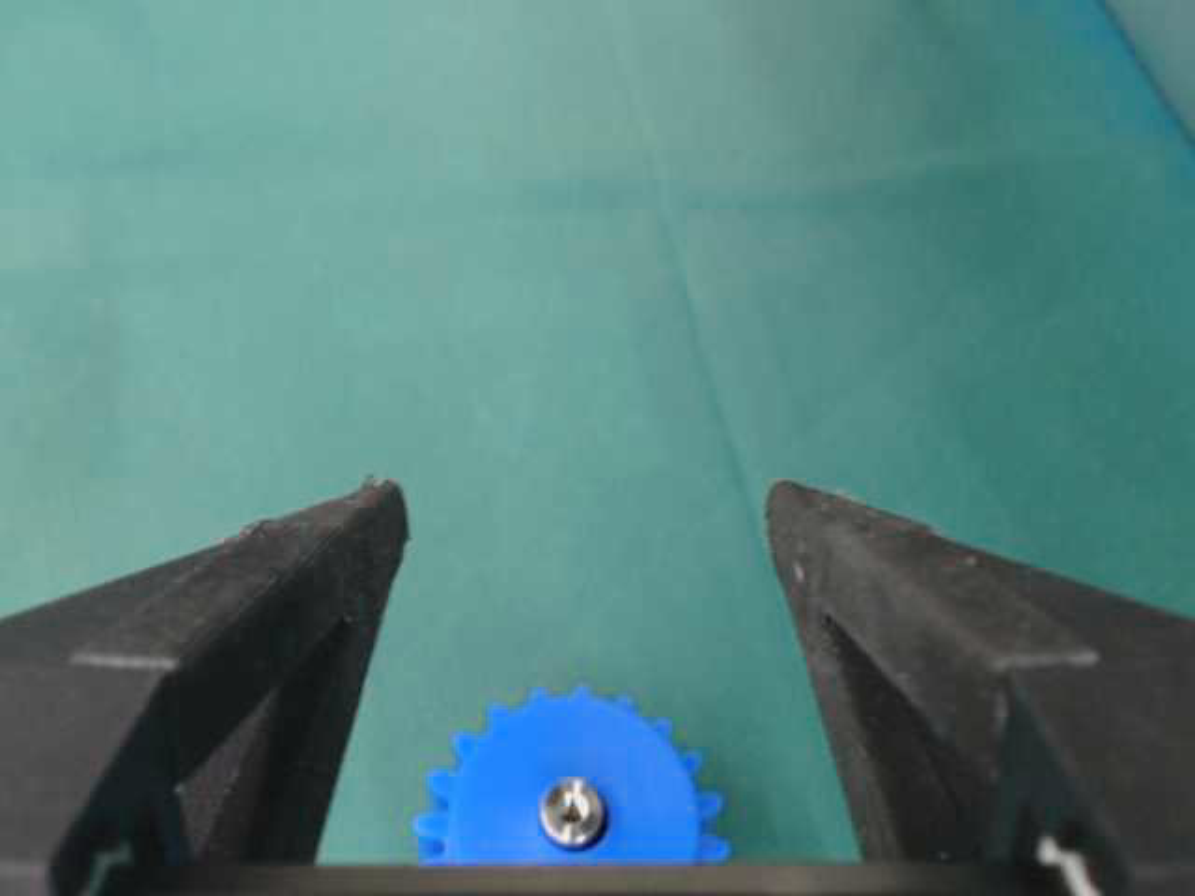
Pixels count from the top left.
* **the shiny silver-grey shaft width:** 0.013 m.
